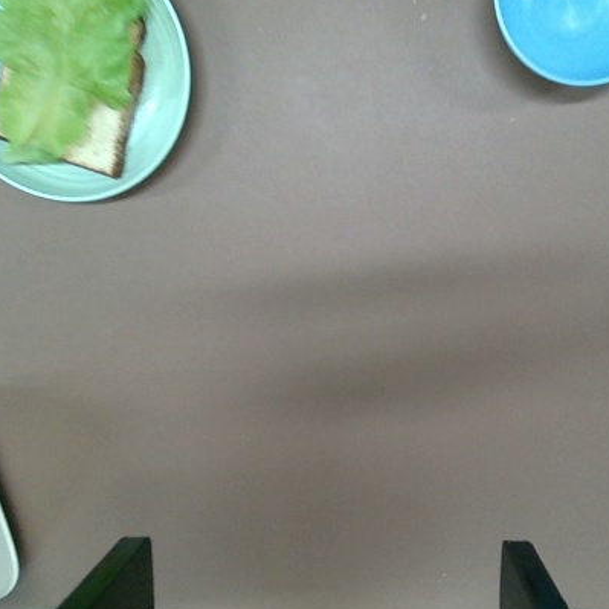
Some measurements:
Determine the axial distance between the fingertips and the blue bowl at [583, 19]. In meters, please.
0.303 m from the fingertips.
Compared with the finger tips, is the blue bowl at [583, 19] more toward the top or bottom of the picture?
The blue bowl at [583, 19] is closer to the top edge than the finger tips.
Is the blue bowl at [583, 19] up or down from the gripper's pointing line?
Move up.
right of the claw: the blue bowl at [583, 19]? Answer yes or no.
Yes
